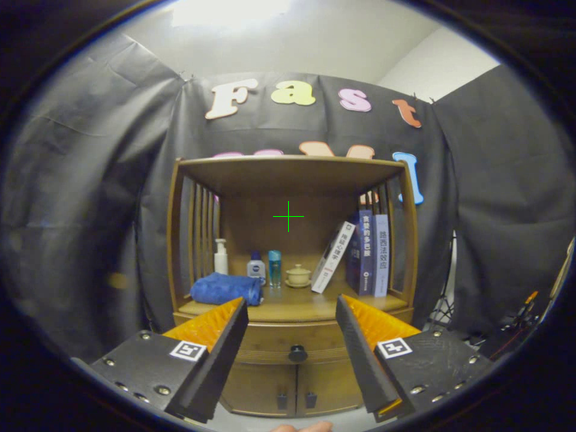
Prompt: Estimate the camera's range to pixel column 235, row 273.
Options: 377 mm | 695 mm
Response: 695 mm

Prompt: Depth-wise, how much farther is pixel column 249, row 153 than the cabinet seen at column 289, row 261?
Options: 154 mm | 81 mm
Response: 154 mm

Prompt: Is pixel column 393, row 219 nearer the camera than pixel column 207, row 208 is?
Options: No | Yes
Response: Yes

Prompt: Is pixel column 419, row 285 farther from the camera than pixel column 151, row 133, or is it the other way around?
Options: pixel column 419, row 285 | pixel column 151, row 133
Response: pixel column 419, row 285

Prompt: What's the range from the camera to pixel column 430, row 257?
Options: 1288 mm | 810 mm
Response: 810 mm

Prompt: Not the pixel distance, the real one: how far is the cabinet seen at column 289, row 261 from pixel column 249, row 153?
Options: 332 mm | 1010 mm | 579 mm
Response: 579 mm

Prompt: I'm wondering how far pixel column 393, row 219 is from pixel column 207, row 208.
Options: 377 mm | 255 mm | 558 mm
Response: 558 mm

